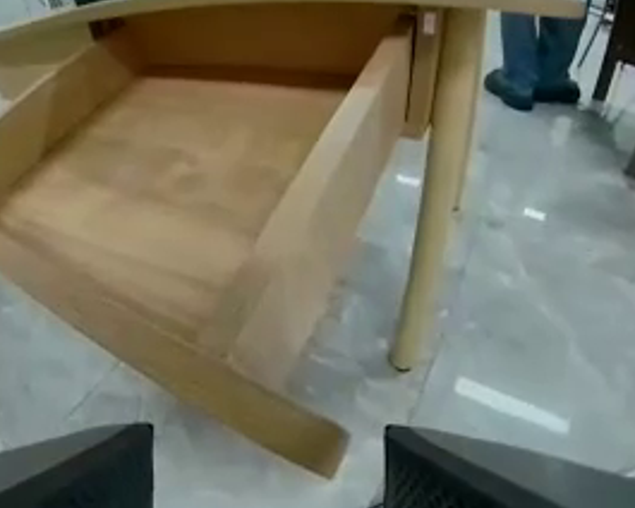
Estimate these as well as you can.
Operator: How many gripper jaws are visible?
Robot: There are two gripper jaws visible.
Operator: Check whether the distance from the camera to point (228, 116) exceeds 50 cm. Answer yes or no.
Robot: no
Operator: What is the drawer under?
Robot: The drawer is under the wooden tabletop.
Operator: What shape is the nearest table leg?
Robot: Round and slightly tapered
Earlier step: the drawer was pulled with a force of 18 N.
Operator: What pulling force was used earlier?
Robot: 18 N
